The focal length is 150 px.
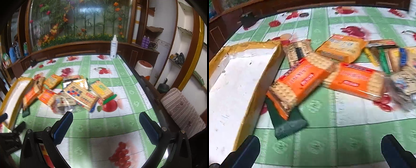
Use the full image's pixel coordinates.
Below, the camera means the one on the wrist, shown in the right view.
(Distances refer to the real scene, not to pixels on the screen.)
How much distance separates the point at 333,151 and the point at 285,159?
0.067 meters

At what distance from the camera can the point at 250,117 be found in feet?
0.649

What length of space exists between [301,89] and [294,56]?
10.7 cm

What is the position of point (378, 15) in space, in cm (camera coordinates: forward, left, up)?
(43.6, -22.7, 24.6)

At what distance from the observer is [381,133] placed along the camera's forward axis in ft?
0.591

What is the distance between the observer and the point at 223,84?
0.980ft

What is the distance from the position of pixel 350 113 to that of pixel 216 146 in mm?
236

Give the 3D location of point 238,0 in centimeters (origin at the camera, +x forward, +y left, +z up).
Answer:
(102.4, 66.8, 75.8)

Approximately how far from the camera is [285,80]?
230mm

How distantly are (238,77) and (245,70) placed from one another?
2.2cm

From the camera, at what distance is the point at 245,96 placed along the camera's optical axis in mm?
263

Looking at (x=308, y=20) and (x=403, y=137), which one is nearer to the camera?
(x=403, y=137)

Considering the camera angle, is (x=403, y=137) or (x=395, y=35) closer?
(x=403, y=137)

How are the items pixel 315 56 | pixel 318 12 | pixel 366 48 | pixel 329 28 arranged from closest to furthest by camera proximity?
1. pixel 315 56
2. pixel 366 48
3. pixel 329 28
4. pixel 318 12

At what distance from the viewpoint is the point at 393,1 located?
3.252 ft

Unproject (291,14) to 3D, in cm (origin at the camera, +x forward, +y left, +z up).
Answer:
(51.7, 8.5, 27.1)

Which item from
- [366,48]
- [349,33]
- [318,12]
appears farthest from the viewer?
[318,12]

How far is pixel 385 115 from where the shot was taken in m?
0.197

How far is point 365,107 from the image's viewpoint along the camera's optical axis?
213 mm

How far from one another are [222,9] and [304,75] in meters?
1.381

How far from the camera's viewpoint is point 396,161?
0.073 meters

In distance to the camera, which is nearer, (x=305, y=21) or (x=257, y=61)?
(x=257, y=61)

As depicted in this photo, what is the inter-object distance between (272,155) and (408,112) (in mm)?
219
